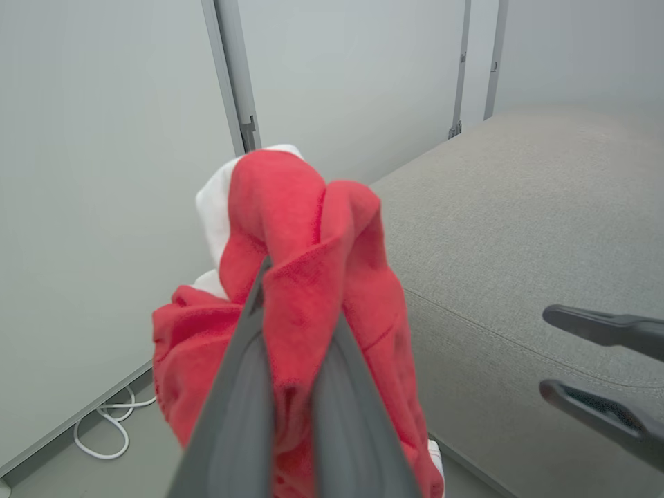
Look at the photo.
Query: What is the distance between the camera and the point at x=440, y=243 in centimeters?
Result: 50.2
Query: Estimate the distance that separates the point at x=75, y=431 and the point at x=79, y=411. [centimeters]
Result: 8.7
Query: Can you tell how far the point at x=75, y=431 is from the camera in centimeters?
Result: 65.6
